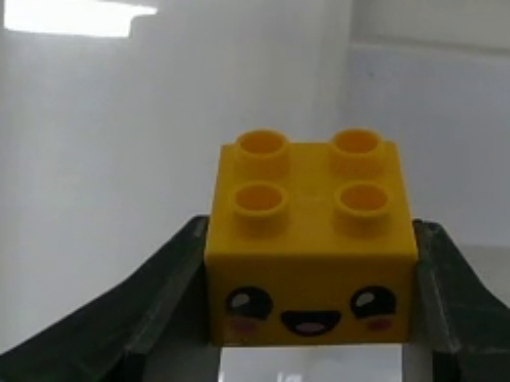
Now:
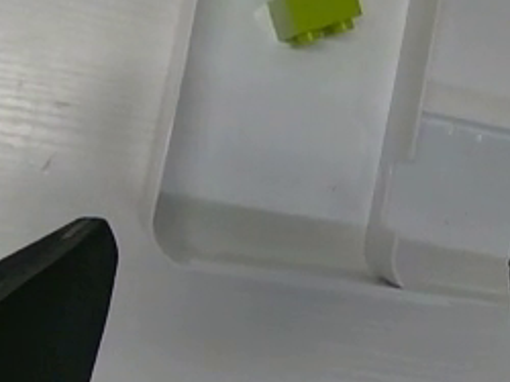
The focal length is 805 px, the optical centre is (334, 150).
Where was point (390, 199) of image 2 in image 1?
out of view
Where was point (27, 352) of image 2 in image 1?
on the gripper
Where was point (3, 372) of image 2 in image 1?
on the gripper
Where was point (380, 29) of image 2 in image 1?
hidden
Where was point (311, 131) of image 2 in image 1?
hidden
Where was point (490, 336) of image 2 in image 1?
out of view
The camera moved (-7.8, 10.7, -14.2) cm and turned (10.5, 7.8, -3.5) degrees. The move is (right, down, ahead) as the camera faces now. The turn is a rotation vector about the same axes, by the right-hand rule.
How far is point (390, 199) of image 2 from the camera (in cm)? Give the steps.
Match in image 1: out of view, so can't triangulate
Depth by eye ≈ 38.2 cm
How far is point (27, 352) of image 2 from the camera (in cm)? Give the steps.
Match in image 1: it moves with the camera, so can't triangulate
Depth by eye ≈ 11.0 cm
